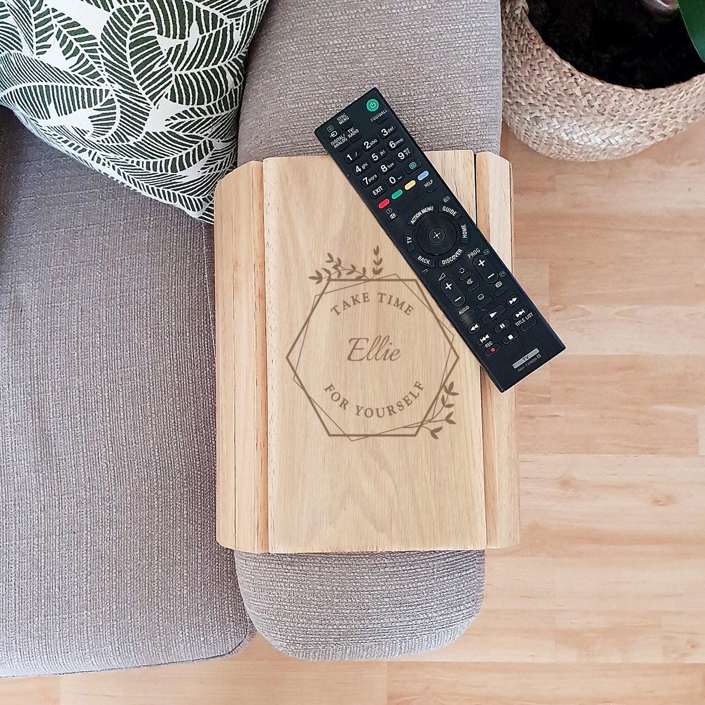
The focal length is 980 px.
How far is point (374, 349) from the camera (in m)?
0.582
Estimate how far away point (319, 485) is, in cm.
57.8
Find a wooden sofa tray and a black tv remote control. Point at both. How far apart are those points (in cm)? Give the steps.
Wooden sofa tray: at (350, 373), depth ~ 58.2 cm
Black tv remote control: at (438, 240), depth ~ 58.9 cm
Gap across the image ~ 9.5 cm
Depth gap = 58.9 - 58.2 = 0.7 cm
Distance = sqrt(gap across the image**2 + depth gap**2) = sqrt(9.5**2 + 0.7**2) = 9.5 cm
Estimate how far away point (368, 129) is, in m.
0.593
